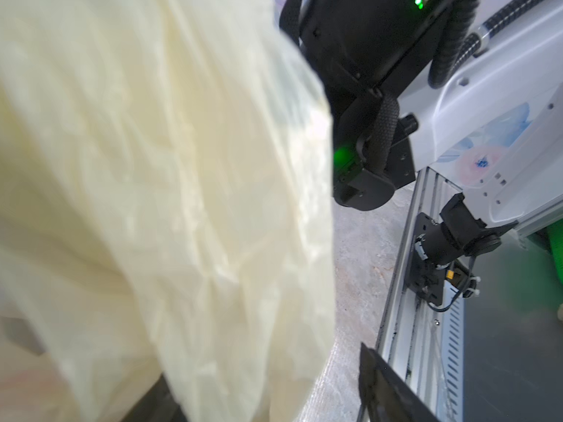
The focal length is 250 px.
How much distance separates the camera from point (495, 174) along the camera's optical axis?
31.7 cm

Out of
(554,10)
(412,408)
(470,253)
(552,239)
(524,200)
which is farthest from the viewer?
(552,239)

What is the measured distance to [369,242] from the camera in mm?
449

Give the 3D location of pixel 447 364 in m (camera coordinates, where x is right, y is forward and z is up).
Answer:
(0.249, 0.363, -0.215)

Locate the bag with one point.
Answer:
[123,184]

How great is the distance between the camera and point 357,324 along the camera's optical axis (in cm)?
35.2

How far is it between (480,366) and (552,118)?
340 millimetres

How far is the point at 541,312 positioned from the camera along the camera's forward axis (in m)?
0.490

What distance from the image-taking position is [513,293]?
0.496 metres

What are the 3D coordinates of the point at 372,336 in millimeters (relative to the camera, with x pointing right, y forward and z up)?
(130, 350, -169)

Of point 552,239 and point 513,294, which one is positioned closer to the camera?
point 513,294

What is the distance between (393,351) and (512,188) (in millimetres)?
248

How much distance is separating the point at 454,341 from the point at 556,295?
35.6 cm

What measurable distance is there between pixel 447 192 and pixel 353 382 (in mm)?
517

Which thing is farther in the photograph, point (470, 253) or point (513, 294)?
point (513, 294)

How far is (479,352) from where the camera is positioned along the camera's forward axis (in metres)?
0.393

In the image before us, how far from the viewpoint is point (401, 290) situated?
413 mm

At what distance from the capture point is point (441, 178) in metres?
0.653
